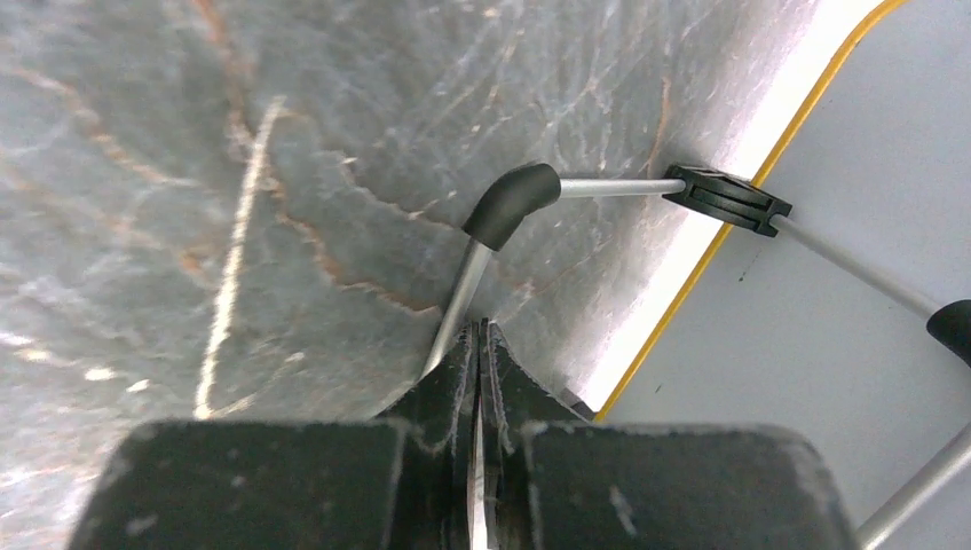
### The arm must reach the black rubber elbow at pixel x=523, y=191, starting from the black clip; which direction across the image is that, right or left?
left

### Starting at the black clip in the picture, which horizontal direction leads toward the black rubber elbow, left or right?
left

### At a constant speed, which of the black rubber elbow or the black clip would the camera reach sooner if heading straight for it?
the black rubber elbow

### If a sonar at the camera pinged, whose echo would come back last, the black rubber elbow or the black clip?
the black clip

